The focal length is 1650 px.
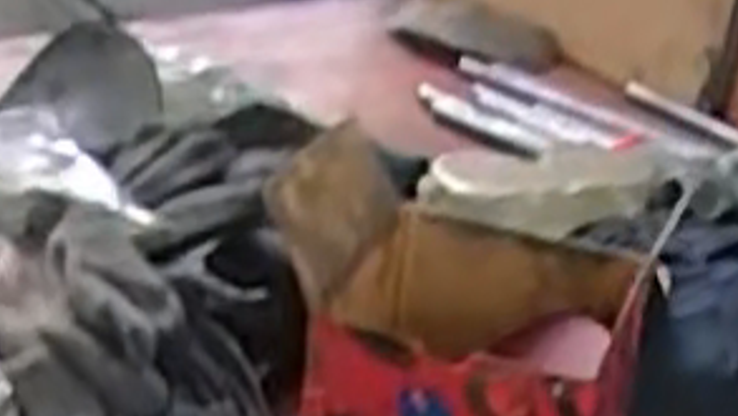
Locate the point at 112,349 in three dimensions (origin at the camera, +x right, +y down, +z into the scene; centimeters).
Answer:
(-11.4, 6.3, 75.2)

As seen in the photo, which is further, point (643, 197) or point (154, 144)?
point (643, 197)

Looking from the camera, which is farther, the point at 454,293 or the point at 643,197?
the point at 643,197

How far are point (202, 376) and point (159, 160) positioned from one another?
0.180 meters

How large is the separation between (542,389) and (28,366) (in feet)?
0.796

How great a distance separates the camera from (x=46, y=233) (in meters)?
0.814

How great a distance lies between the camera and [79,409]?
74.9 centimetres

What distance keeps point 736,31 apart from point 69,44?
1.783 feet

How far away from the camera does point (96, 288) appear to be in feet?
2.485

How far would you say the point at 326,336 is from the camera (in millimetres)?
696

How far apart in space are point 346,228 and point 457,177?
299 millimetres

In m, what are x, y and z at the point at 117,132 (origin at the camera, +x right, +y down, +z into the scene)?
(-0.138, -0.042, 0.916)

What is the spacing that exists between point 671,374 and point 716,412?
37 millimetres

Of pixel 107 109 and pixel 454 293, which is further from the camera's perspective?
pixel 107 109

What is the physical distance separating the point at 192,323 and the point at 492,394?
0.157 m

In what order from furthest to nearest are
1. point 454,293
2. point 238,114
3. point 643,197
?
point 643,197, point 238,114, point 454,293

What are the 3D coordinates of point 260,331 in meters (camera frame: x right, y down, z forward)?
(-0.055, 0.062, 0.850)

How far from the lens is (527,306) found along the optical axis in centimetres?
80.9

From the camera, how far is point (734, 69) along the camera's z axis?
4.150 ft

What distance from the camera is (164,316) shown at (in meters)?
0.762

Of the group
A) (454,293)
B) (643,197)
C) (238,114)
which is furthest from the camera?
(643,197)

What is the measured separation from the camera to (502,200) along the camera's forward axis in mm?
1013

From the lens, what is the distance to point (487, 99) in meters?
1.260
